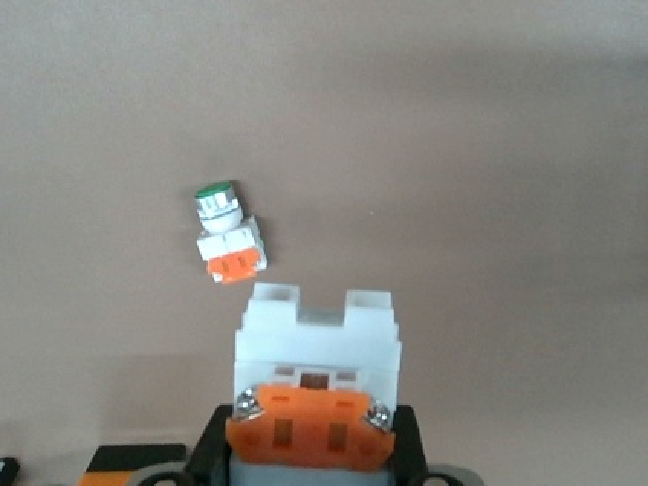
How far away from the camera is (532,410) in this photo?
47.0 centimetres

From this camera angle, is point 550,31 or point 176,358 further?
point 176,358

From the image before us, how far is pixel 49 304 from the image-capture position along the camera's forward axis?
0.435m

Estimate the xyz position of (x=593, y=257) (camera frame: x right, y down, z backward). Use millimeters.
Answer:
(199, 11, -428)

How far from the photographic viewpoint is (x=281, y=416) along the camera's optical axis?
0.133 meters

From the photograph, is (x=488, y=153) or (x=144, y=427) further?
(x=144, y=427)

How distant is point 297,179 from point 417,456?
0.958 ft

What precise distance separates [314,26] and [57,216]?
216mm

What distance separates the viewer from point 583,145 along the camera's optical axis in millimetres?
400

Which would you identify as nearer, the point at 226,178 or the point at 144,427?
the point at 226,178

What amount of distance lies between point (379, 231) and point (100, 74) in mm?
211

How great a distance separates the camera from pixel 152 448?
47.1cm

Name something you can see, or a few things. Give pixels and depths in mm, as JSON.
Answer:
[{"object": "button", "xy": [311, 398], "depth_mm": 132}, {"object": "green cap", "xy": [228, 234], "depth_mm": 389}]

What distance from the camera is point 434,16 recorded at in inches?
14.65

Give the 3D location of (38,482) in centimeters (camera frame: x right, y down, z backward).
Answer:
(-22.9, 19.2, -48.6)

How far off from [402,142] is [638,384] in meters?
0.277

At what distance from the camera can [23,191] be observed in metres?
0.407

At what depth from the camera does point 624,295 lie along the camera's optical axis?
1.436 feet
